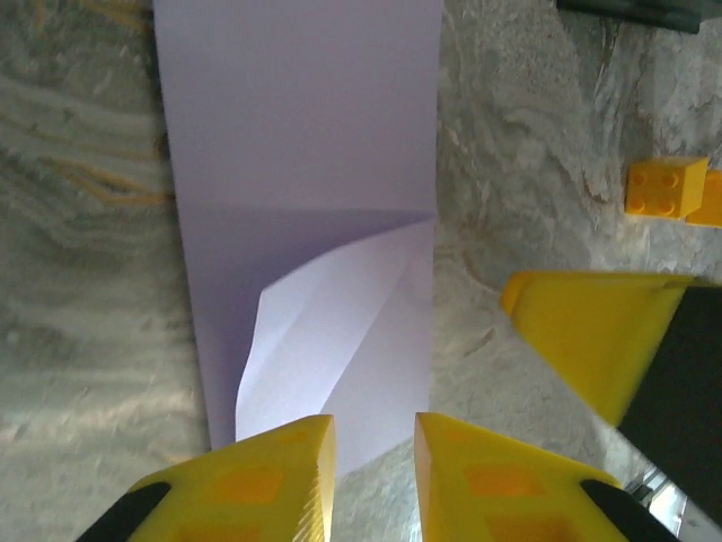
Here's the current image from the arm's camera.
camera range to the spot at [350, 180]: 14.5 centimetres
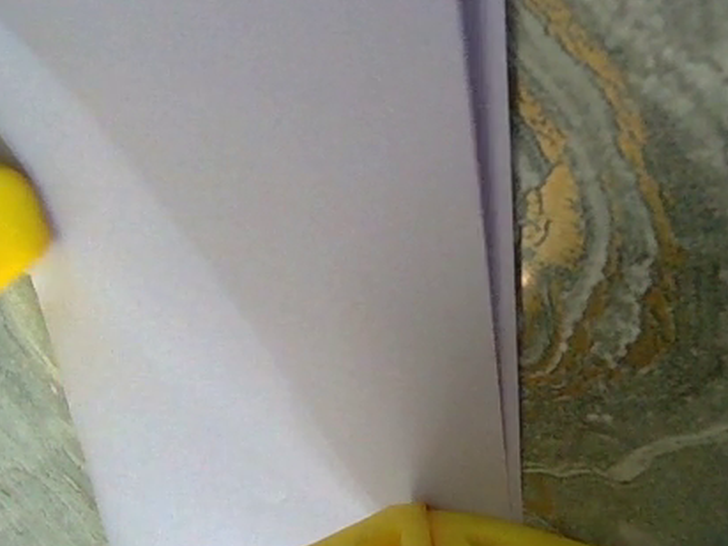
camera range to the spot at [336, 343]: 8.5 centimetres
